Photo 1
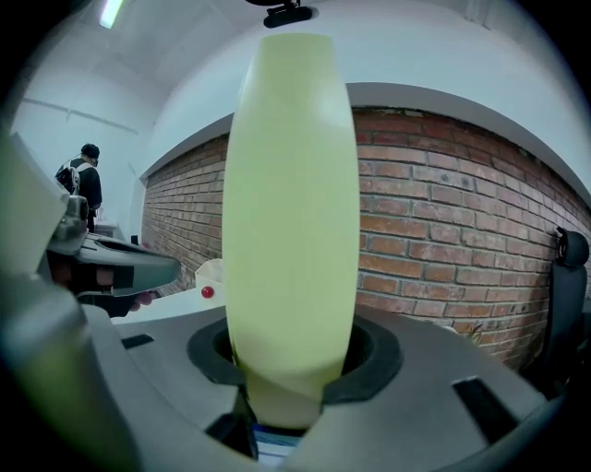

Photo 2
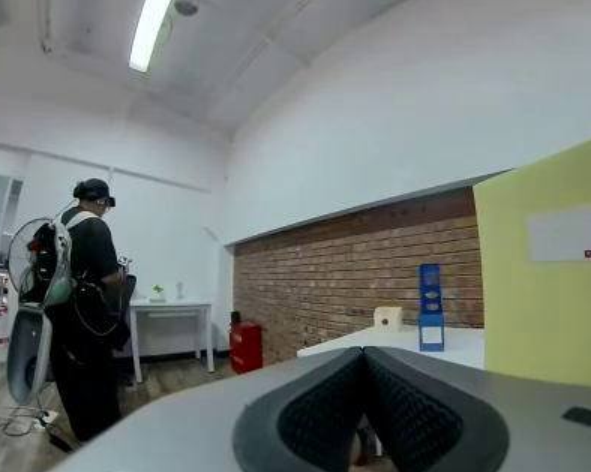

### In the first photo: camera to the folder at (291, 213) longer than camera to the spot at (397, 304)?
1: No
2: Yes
1

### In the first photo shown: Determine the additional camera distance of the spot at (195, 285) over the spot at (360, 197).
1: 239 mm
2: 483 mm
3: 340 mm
3

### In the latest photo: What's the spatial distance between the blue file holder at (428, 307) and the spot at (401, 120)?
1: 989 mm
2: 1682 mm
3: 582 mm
1

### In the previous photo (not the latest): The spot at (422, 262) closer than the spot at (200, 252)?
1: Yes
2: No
1

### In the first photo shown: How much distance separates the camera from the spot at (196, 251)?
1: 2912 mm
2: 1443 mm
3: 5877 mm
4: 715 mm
4

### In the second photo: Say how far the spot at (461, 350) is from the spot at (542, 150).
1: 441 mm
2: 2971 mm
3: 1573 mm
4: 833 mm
4

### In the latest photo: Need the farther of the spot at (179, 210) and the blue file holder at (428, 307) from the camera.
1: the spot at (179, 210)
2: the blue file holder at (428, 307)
1

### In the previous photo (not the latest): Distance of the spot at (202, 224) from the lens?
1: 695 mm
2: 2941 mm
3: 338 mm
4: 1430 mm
1

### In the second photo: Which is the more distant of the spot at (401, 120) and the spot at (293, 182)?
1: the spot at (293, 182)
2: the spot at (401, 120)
1

